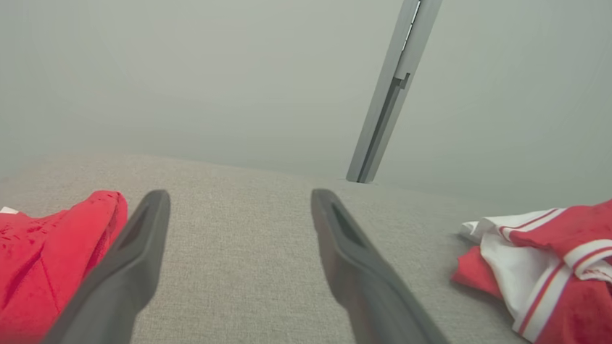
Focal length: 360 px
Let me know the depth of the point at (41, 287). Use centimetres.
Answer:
Around 17.8 centimeters.
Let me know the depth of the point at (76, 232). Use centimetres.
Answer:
Around 22.2 centimeters.
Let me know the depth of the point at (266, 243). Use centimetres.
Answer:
Around 33.6 centimeters.
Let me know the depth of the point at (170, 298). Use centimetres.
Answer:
Around 24.8 centimeters.
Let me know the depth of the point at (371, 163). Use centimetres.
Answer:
Around 88.6 centimeters.
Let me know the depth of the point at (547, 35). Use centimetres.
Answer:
Around 80.0 centimeters.
